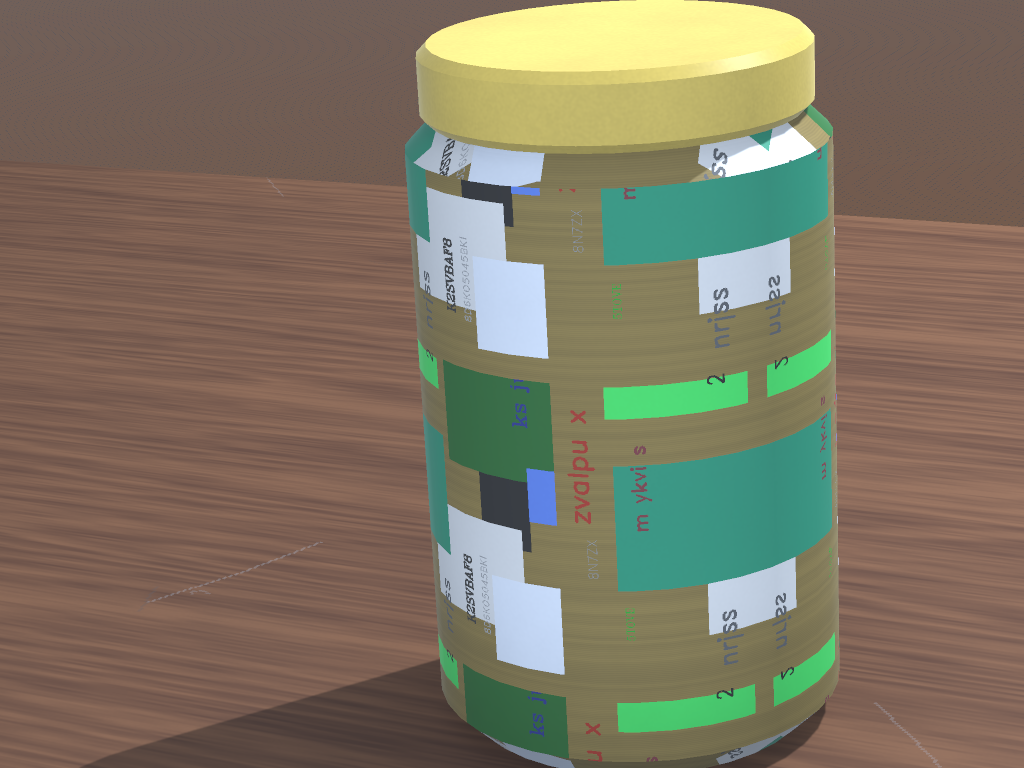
* **farther target (the jar at (628, 378), the spot at pixel (836, 120)):** The spot at pixel (836, 120)
* **the spot at pixel (226, 232) vs the spot at pixel (172, 419) nearer:** The spot at pixel (172, 419)
* **the spot at pixel (901, 0) depth value:** 486.0 cm
* **camera depth of the spot at pixel (538, 520):** 45.5 cm
* **point-to-point distance the spot at pixel (836, 120)–the jar at (628, 378):** 349.0 cm
* **the spot at pixel (822, 576) camera distance:** 47.7 cm
